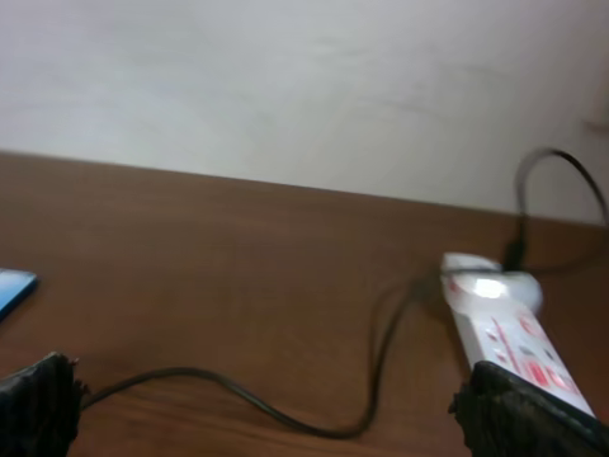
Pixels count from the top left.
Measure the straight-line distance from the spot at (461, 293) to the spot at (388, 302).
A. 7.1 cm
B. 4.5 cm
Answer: A. 7.1 cm
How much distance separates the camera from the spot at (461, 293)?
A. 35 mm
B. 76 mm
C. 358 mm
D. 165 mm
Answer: C. 358 mm
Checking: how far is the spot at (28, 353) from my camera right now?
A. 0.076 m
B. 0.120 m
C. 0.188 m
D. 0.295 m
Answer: D. 0.295 m
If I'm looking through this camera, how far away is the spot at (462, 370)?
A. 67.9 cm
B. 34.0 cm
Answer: B. 34.0 cm
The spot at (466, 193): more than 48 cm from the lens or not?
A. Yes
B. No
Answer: A. Yes
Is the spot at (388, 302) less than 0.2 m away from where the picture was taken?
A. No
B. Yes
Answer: A. No
